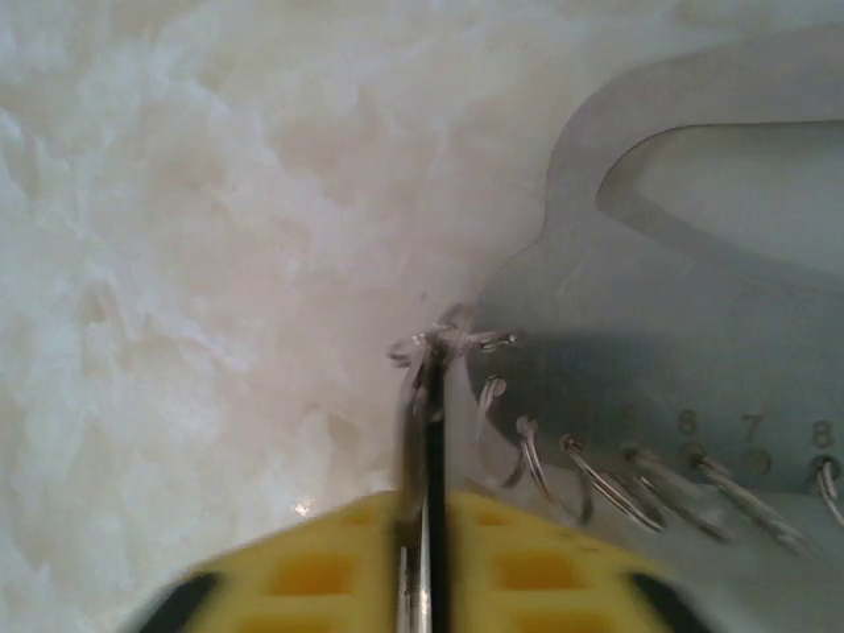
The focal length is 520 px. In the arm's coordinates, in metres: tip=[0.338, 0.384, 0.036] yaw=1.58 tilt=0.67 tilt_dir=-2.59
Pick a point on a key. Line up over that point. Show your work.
Key: at (423, 435)
Spot straight below the gripper: (466, 491)
Error right in the picture: about -0.010 m
Error up in the picture: about 0.012 m
Picture right, in the arm's axes = (cos(yaw), sin(yaw)) = (cos(1.58), sin(1.58)) = (-0.009, 1.000)
Picture up, in the arm's axes = (-sin(yaw), cos(yaw)) = (-1.000, -0.009)
Move = error right * picture right + error up * picture up = -0.010 * (-0.009, 1.000) + 0.012 * (-1.000, -0.009) = (-0.012, -0.010) m
Target = tip + move = (0.338, 0.384) + (-0.012, -0.010) = (0.326, 0.374) m
Length of the move = sqrt((-0.012)^2 + (-0.010)^2) = 0.016 m
Lined up to begin with (within 0.02 m)? 0.016 < 0.02, so yes
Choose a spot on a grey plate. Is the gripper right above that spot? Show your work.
Grey plate: at (633, 344)
Spot straight below the gripper: (466, 491)
Error right in the picture: about 0.036 m
Error up in the picture: about 0.032 m
Picture right, in the arm's axes = (cos(yaw), sin(yaw)) = (cos(1.58), sin(1.58)) = (-0.009, 1.000)
Picture up, in the arm's axes = (-sin(yaw), cos(yaw)) = (-1.000, -0.009)
Move = error right * picture right + error up * picture up = 0.036 * (-0.009, 1.000) + 0.032 * (-1.000, -0.009) = (-0.032, 0.036) m
Target = tip + move = (0.338, 0.384) + (-0.032, 0.036) = (0.306, 0.420) m
Length of the move = sqrt((-0.032)^2 + 0.036^2) = 0.048 m
Lined up (within 0.02 m)? 0.048 >= 0.02, so no
